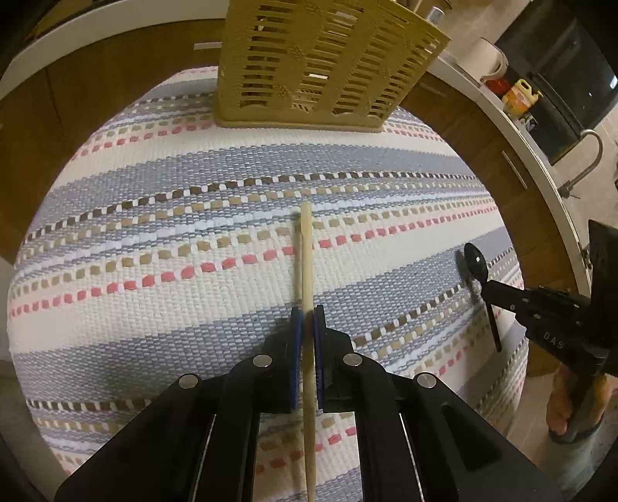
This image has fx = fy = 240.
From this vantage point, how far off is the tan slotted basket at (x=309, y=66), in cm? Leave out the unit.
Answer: 13.6
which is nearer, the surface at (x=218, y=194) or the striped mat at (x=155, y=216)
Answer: striped mat at (x=155, y=216)
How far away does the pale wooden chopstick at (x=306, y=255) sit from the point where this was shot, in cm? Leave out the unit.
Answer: 14.6
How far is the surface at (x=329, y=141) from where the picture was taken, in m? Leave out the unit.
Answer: 0.203
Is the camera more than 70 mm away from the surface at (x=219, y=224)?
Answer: yes
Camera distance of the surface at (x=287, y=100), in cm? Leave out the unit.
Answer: 16.5
